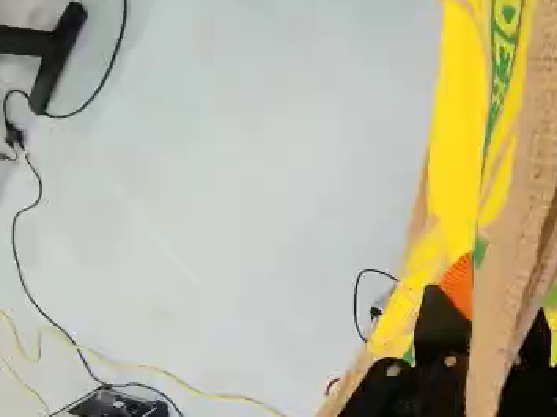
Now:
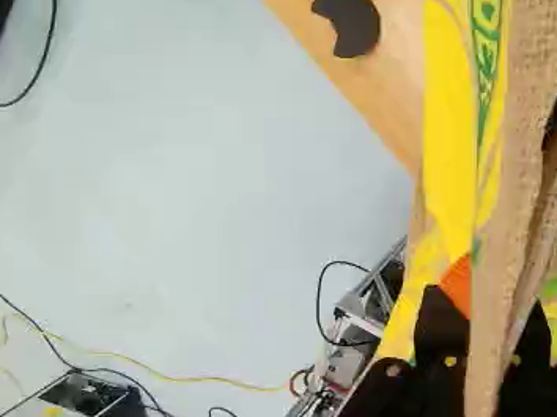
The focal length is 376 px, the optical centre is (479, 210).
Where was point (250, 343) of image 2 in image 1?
[285, 345]
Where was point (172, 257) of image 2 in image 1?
[213, 256]
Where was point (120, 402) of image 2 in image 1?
[148, 416]
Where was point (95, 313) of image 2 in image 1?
[131, 322]
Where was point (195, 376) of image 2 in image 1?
[226, 386]
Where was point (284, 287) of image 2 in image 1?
[322, 281]
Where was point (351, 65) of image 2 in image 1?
out of view
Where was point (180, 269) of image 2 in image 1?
[220, 269]
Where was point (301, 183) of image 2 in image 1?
[344, 172]
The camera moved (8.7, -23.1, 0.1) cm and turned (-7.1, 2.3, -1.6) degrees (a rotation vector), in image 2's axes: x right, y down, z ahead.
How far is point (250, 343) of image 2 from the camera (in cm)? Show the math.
Match in image 1: (285, 345)
Lens distortion: small
Corrected for the turn = (285, 345) rotated by (7.1, -2.3, 1.6) degrees = (270, 291)
Parallax in y = 291 - 343 = -52 px
Pixels from centre = 291 - 210 = 81 px
Depth = (focal length * move down - pixels from centre * move ahead) / parallax = (376 * (-23.1) - 81 * 0.1) / (-52) = (-8685.6 - 8.1) / (-52) = -8693.7 / (-52) = 167.2 cm
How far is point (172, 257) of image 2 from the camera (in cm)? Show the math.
Match in image 1: (213, 256)
Lens distortion: small
Corrected for the turn = (213, 256) rotated by (7.1, -2.3, 1.6) degrees = (191, 202)
Parallax in y = 202 - 257 = -55 px
Pixels from centre = 202 - 210 = -8 px
Depth = (focal length * move down - pixels from centre * move ahead) / parallax = (376 * (-23.1) - (-8) * 0.1) / (-55) = (-8685.6 - (-0.8)) / (-55) = -8684.8 / (-55) = 157.9 cm
